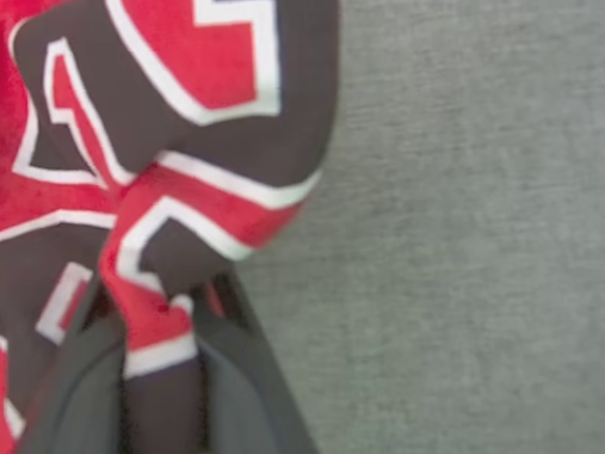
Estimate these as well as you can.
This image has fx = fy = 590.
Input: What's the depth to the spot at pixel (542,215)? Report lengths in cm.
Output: The depth is 15.8 centimeters.
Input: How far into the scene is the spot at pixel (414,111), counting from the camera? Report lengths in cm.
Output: The spot at pixel (414,111) sits about 15.5 centimeters away.
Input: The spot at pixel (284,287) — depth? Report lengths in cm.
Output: Close to 15.2 centimeters.
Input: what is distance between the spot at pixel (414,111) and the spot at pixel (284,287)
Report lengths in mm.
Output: That's roughly 54 millimeters.
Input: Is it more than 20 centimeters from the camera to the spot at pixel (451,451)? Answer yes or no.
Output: no
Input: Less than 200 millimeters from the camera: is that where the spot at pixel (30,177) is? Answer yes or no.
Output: yes
